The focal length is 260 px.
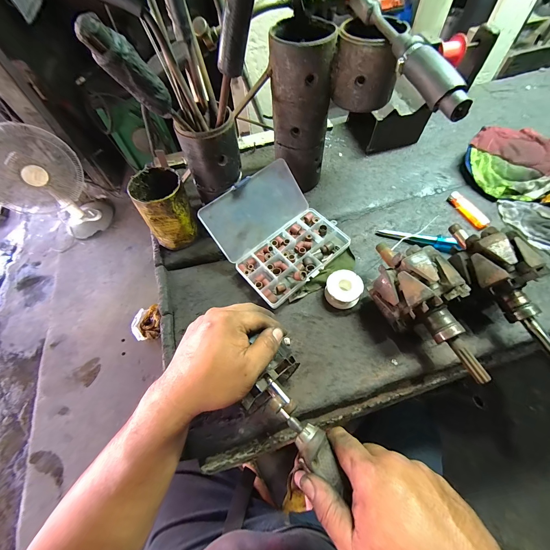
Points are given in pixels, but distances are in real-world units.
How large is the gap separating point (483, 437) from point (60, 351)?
6.057ft

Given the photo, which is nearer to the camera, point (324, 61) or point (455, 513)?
point (455, 513)

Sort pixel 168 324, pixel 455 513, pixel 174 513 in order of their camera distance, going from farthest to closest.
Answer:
pixel 174 513
pixel 168 324
pixel 455 513

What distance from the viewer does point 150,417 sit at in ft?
0.808

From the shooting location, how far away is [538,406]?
42.18 inches

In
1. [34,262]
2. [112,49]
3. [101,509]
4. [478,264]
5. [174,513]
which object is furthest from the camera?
[34,262]

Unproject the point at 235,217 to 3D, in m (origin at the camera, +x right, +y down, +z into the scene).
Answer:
(-0.064, -0.094, 0.420)

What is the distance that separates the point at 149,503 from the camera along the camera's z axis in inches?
10.65

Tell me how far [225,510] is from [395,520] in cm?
42.9

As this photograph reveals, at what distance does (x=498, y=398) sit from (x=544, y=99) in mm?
1041

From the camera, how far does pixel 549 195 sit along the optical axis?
45.1cm

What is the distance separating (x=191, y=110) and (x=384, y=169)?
0.384 meters

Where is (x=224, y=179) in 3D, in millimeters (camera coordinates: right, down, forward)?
(-77, -145, 393)

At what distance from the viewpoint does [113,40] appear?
0.214 m

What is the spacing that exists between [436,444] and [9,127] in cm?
221.6

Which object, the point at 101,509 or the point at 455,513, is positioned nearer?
the point at 455,513

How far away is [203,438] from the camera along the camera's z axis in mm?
317

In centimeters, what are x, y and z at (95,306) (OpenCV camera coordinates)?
(-93.4, 16.6, 134.7)

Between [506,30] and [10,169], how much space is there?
208.0 cm

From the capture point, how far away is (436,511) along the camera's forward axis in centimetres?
19.0

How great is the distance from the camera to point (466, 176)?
0.508 meters

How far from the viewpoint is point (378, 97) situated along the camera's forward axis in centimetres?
36.1

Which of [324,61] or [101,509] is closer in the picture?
[101,509]
